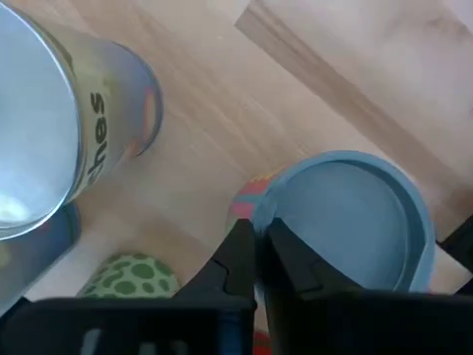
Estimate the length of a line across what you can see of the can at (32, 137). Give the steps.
Actual size ≈ 5.7 cm
Edges: (32, 18), (32, 229)
Apparent size = 229 − 18 = 211 px
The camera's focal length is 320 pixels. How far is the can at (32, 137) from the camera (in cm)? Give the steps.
Distance from the camera = focal length × actual size ÷ apparent size = 320 × 5.7 ÷ 211 = 8.6 cm
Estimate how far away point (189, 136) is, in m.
0.18
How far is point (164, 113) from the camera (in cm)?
17.8
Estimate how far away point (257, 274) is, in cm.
8.9
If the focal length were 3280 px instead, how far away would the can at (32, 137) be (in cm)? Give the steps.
Distance from the camera = focal length × actual size ÷ apparent size = 3280 × 5.7 ÷ 211 = 88.6 cm
